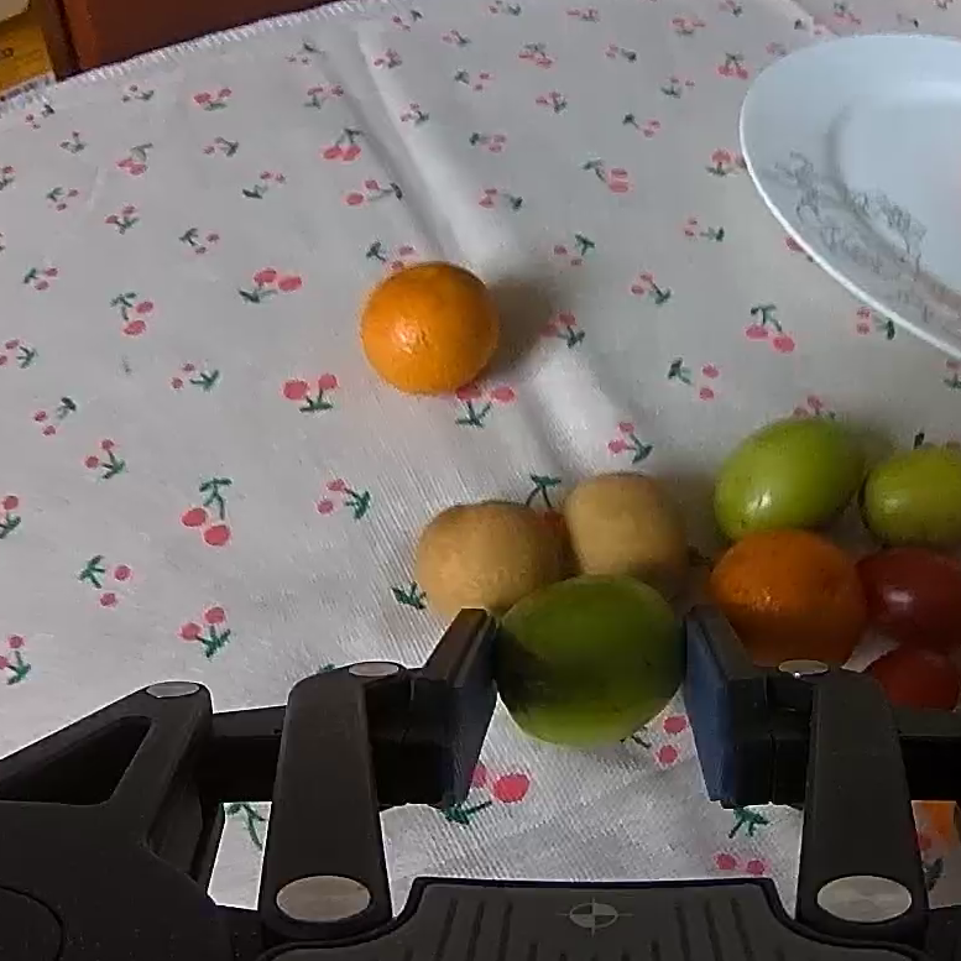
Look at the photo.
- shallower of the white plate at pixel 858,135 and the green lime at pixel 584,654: green lime
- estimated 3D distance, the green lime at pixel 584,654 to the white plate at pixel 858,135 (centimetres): 24.0
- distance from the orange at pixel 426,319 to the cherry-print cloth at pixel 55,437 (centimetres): 10.4
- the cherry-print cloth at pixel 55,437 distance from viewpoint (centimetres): 20.9
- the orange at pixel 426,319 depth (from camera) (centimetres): 21.2
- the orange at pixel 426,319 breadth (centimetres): 3.3
